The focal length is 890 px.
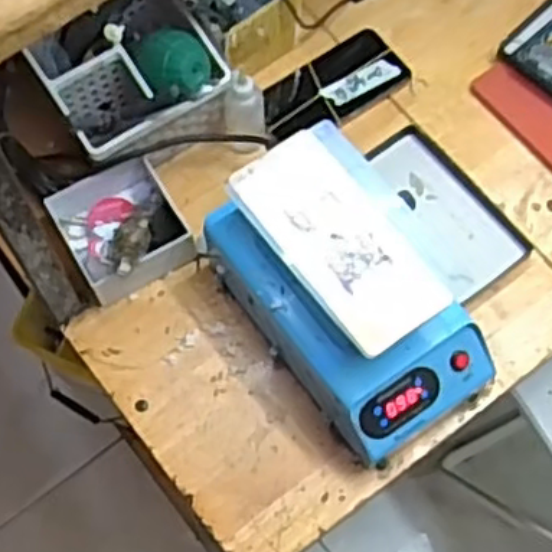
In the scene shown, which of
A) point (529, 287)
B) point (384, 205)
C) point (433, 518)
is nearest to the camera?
point (384, 205)

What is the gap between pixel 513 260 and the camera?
0.809 metres

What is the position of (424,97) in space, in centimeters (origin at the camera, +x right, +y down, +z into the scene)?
(14.3, -17.0, 88.9)

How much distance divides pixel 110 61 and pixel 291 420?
35.3cm

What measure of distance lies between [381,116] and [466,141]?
0.277ft

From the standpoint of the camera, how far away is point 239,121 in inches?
32.93

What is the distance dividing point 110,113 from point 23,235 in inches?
8.34

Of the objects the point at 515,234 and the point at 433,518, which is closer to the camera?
the point at 515,234

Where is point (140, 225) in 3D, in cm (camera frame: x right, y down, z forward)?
(-11.9, -4.3, 79.3)

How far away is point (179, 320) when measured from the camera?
2.637ft

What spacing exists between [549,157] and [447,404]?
0.886 ft

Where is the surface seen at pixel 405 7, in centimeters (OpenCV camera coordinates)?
(12.9, -26.3, 92.3)

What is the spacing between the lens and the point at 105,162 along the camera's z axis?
0.814 m

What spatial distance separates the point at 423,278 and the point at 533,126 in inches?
10.64

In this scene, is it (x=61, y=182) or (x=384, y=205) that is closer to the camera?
(x=384, y=205)

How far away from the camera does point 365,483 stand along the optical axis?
0.741 metres

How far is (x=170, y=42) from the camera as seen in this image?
803mm

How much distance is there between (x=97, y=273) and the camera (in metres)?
0.789

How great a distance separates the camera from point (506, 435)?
1.390m

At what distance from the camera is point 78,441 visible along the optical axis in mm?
1411

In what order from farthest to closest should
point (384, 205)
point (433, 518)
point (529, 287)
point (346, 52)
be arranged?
point (433, 518), point (346, 52), point (529, 287), point (384, 205)

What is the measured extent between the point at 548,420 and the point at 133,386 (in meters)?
0.508

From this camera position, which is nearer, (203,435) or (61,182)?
(203,435)
